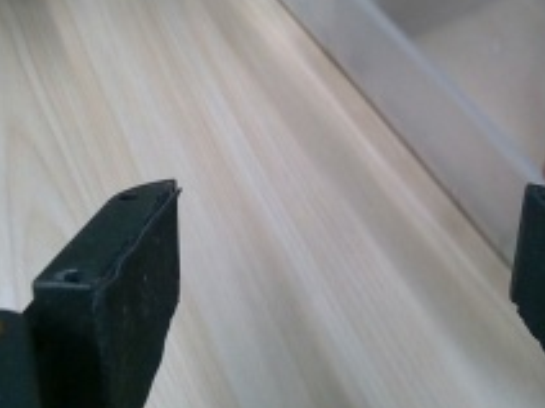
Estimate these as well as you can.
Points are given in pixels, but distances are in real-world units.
The spot at (363,47) and the spot at (448,216) are 6 cm apart.
The spot at (458,237) and the spot at (507,14) are 11 cm apart.
The spot at (523,103) and the spot at (492,278) are 7 cm apart.
